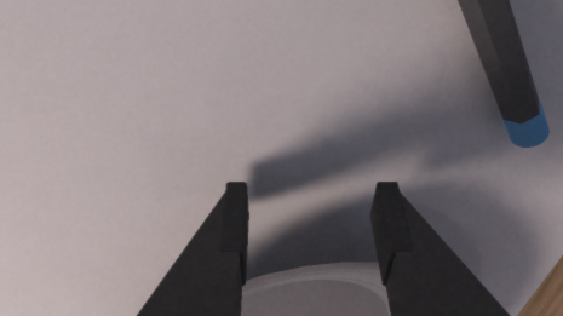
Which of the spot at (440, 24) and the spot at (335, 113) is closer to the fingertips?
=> The spot at (335, 113).
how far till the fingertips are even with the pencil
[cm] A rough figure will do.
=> 1 cm.
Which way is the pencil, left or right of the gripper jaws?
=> Right.
